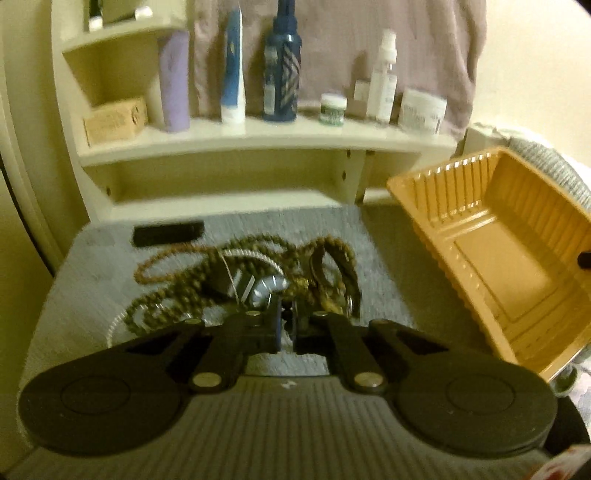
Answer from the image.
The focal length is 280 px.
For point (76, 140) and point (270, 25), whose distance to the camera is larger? The more distant is point (270, 25).
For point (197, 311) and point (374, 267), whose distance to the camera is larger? The more distant is point (374, 267).
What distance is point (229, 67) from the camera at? Maybe 25 cm.
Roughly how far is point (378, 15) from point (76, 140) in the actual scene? It's about 38 cm.
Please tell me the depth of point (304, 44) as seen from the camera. Approximately 27 cm.
